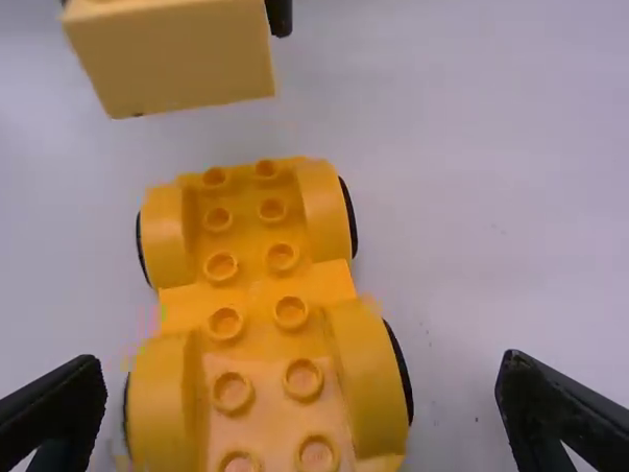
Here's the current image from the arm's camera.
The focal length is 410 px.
(1) Tell me the horizontal and vertical moves to align the end effector with the small yellow plastic brick near (164,41).
Solution: 22 mm to the left, 71 mm up.
(2) Tell me the horizontal and vertical moves to align the end effector with the black wheel near (393,340).
Solution: 22 mm to the right, 8 mm up.
(3) Find the distance between the black wheel near (393,340) and the camera.
Solution: 94 mm.
